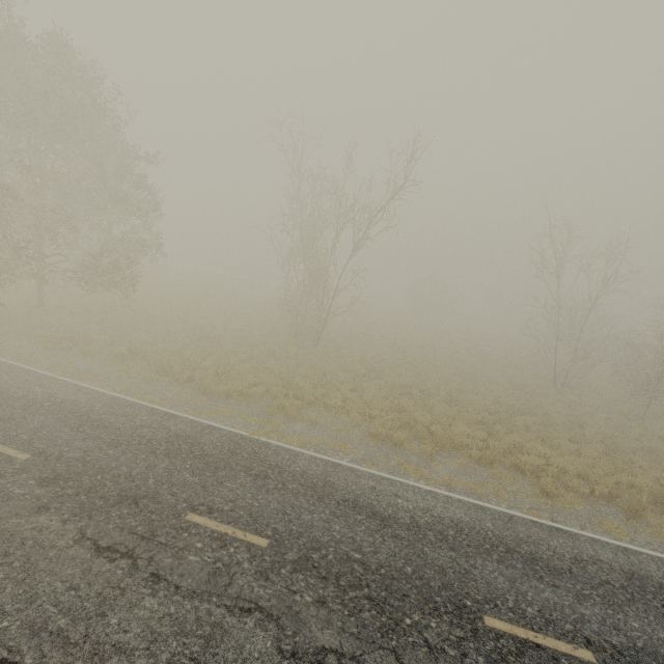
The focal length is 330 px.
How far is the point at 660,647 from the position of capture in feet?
19.5

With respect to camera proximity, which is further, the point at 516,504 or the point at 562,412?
the point at 562,412

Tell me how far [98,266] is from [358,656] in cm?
2008

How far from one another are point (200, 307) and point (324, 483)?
2206cm

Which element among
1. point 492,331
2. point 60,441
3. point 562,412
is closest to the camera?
point 60,441

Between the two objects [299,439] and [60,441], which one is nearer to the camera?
[60,441]

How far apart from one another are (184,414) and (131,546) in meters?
5.18

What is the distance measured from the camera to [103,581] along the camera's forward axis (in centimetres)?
528

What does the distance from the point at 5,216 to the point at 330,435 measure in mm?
17943

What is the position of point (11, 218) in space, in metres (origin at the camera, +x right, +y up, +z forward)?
(-14.19, 5.04, 14.72)

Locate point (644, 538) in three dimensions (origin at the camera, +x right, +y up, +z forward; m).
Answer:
(8.77, -5.80, 9.30)

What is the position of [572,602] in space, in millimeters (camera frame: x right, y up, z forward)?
(4719, -5310, 6523)

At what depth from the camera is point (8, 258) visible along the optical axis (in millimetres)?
15180

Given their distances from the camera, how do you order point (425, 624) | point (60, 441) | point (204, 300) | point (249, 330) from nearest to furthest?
point (425, 624) → point (60, 441) → point (249, 330) → point (204, 300)

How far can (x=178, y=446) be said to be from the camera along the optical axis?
9.00 metres

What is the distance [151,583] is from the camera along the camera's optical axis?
17.7ft

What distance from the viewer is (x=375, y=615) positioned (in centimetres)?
554

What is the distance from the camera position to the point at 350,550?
6.72 m

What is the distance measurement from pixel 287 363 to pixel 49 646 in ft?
47.7

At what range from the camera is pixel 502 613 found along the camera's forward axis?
6000 mm

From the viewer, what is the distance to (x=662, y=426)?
1969cm

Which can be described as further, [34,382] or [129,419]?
[34,382]
